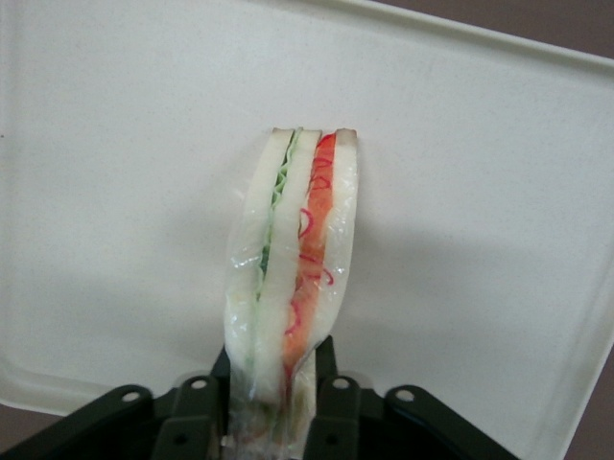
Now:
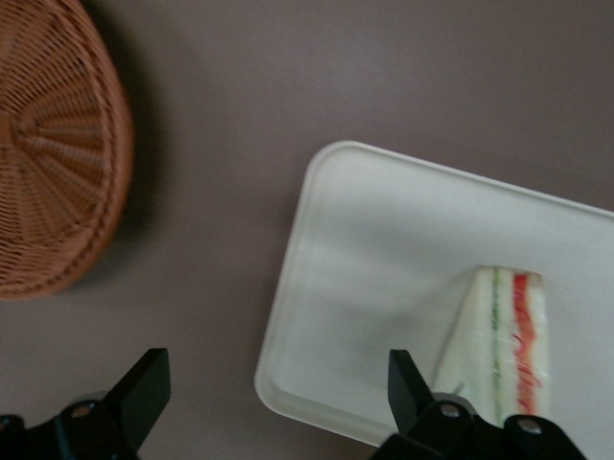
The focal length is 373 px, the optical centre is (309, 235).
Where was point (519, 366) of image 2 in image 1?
[301, 252]
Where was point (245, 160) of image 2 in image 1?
out of view
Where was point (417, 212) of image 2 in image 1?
[166, 52]
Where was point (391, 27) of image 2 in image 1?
out of view
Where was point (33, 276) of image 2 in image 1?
out of view
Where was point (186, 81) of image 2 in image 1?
out of view
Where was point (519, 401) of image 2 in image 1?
[290, 303]
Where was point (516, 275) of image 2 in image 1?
[323, 136]
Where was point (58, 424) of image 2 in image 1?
on the gripper
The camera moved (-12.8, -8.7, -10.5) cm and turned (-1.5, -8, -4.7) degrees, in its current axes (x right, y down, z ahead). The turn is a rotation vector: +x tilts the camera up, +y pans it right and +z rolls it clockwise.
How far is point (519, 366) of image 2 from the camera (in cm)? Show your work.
In image 1: (301, 252)
Lens distortion: small
With the camera's turn undone = (301, 252) rotated by (1.5, 8, 4.7) degrees = (352, 244)
Disparity in x = 352 - 519 = -167 px
Pixels from centre = 352 - 309 = 43 px
Depth = (focal length * move right - pixels from centre * move ahead) / disparity = (373 * (-12.8) - 43 * (-10.5)) / (-167) = (-4774.4 - (-451.5)) / (-167) = -4322.9 / (-167) = 25.9 cm
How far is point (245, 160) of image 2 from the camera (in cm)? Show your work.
In image 1: out of view, so can't triangulate
Depth by eye: about 31.8 cm
